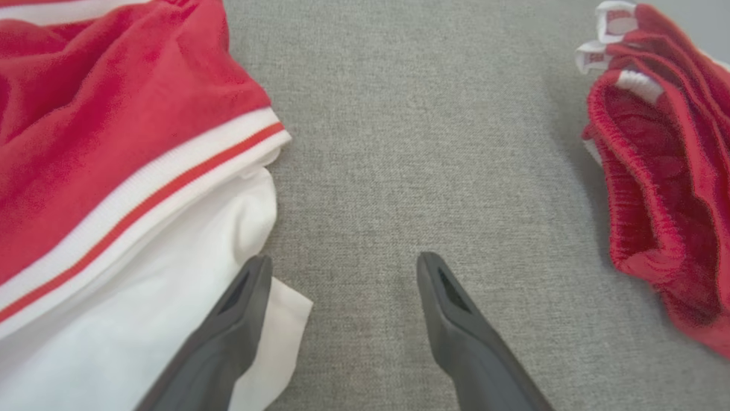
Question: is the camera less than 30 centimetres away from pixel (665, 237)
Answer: Yes

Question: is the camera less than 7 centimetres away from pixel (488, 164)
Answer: No

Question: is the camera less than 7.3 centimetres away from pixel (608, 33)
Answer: No

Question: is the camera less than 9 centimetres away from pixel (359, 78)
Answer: No

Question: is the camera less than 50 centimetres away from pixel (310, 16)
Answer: Yes

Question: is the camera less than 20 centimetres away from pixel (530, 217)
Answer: Yes

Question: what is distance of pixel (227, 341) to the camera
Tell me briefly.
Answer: Looks like 7.7 centimetres.

